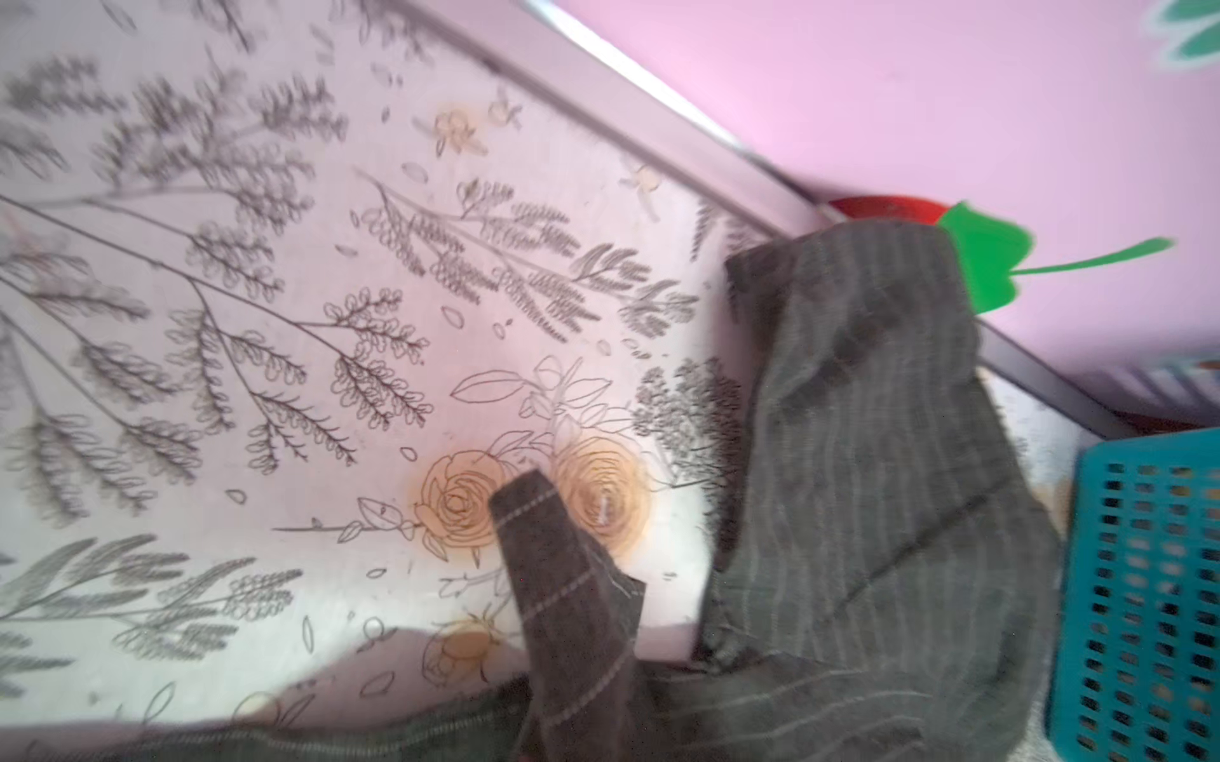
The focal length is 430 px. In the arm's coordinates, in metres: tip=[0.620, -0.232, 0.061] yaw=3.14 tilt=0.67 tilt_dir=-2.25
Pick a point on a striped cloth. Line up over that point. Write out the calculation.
Striped cloth: at (879, 607)
Where the gripper would land: (532, 587)
Gap right in the picture ~ 0.145 m
Gap up in the picture ~ -0.027 m
Picture right, in the arm's axes = (cos(yaw), sin(yaw)) = (cos(3.14), sin(3.14)) = (-1.000, 0.002)
Picture up, in the arm's axes = (-sin(yaw), cos(yaw)) = (-0.002, -1.000)
Move = gap right * picture right + gap up * picture up = 0.145 * (-1.000, 0.002) + (-0.027) * (-0.002, -1.000) = (-0.145, 0.027) m
Goal = tip + move = (0.620, -0.232) + (-0.145, 0.027) = (0.475, -0.205) m
Length of the move = sqrt((-0.145)**2 + 0.027**2) = 0.147 m
Already lined up (within 0.02 m)? 0.147 >= 0.02, so no
